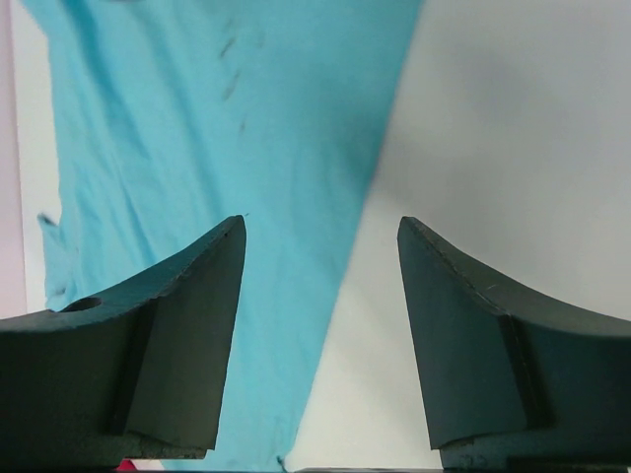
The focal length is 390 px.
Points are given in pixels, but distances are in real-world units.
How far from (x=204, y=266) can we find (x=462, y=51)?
16.6cm

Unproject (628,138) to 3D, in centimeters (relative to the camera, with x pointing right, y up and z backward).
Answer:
(12.8, 3.7, -15.3)

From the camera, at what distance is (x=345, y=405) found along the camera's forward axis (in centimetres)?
26.1

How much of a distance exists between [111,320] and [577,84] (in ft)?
0.63

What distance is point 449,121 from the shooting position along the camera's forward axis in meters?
0.20

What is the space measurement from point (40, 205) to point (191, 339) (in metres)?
0.53

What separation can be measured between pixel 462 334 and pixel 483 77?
5.76 inches

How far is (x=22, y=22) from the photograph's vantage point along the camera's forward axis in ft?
1.21

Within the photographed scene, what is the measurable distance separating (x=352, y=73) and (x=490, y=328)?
0.604 feet

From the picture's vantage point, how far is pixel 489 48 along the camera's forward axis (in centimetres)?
18.0

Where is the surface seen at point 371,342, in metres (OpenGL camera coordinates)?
(0.034, -0.073, -0.242)

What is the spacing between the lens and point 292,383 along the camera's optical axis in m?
0.29

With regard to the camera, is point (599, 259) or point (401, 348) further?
point (401, 348)

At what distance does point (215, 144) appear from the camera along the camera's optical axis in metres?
0.29

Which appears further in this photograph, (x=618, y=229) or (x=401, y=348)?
(x=401, y=348)

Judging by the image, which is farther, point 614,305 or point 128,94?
point 128,94

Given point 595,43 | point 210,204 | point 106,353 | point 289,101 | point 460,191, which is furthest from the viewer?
point 210,204

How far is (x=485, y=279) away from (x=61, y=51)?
0.47 metres

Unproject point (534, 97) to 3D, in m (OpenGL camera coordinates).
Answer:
(0.099, 0.060, -0.171)

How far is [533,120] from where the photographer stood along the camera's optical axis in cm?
17.3

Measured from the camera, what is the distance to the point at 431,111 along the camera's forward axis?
200 millimetres

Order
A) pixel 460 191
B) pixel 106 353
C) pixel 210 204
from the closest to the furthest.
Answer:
pixel 106 353, pixel 460 191, pixel 210 204

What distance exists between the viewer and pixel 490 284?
85 millimetres
